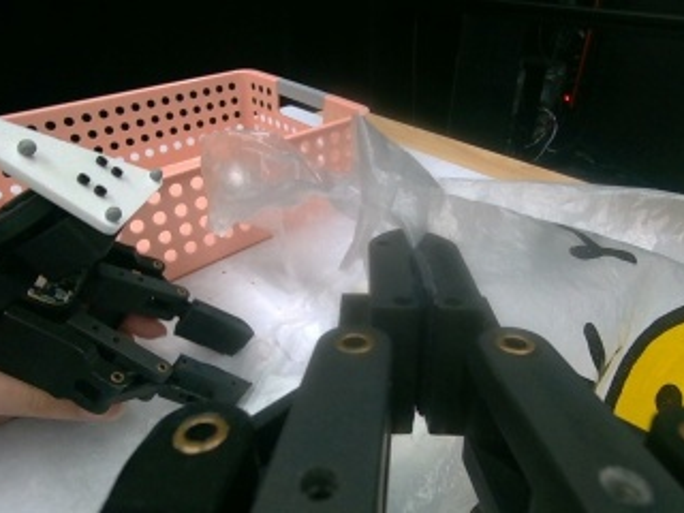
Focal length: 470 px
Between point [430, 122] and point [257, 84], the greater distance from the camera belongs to point [430, 122].
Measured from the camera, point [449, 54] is 1.4 meters away.
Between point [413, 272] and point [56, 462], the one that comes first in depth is point [413, 272].
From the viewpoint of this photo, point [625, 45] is 1.6 meters away.
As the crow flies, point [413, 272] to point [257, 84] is 0.5 meters.
